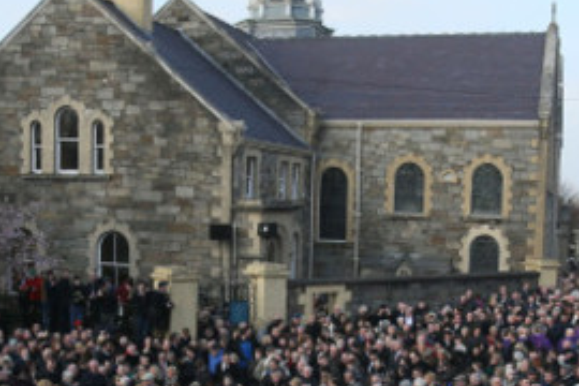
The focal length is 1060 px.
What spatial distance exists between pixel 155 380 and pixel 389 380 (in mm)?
3475

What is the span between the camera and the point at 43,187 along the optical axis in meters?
31.4

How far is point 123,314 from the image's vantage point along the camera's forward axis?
79.5 feet

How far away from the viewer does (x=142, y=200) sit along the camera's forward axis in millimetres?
30748

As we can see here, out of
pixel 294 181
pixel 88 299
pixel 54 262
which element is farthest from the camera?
pixel 294 181

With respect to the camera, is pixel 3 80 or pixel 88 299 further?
pixel 3 80

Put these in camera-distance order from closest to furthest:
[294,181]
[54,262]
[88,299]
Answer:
1. [88,299]
2. [54,262]
3. [294,181]

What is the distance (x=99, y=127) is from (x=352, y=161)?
10.2 metres

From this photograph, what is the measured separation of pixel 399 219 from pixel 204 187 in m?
9.79

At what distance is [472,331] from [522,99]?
18.9 meters

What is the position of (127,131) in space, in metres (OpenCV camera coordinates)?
(-4.66, -1.74, 30.81)

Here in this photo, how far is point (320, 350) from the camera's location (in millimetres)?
17694

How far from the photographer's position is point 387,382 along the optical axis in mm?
14812

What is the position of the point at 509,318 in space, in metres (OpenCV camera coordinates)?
(4.57, 2.60, 21.68)

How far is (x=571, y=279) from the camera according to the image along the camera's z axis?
33.8 meters

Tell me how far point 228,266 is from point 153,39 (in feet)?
28.5

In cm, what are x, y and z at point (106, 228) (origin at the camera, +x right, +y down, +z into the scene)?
(-537, 105, 3112)

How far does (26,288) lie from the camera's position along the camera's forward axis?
83.1 feet

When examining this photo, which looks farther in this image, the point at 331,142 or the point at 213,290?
the point at 331,142

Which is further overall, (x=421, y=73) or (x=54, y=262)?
(x=421, y=73)

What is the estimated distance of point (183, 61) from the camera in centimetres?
3520

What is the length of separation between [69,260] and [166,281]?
275 inches

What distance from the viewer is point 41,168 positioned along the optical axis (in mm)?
31555
